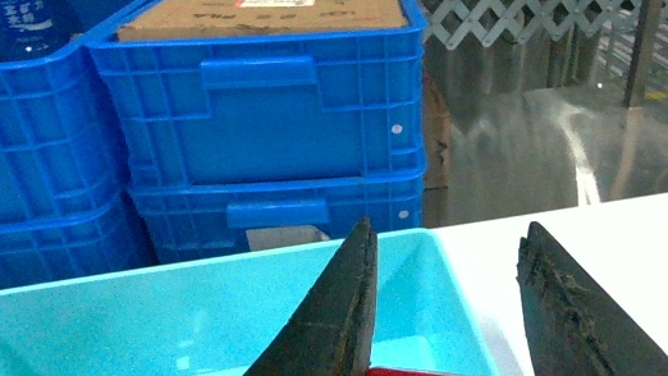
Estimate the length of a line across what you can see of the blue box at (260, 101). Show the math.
Actual size ≈ 29.6 cm
Edge pixels: (126, 135), (420, 62)
Apparent size = √((420 − 126)² + (135 − 62)²) = 303 px
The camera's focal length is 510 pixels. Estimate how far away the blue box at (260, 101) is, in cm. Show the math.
Depth = focal length × actual size / apparent size = 510 × 29.6 / 303 = 49.8 cm
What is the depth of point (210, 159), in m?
0.520
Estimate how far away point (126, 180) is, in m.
0.535
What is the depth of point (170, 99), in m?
0.488
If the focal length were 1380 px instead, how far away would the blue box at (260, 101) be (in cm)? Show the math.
Depth = focal length × actual size / apparent size = 1380 × 29.6 / 303 = 134.8 cm
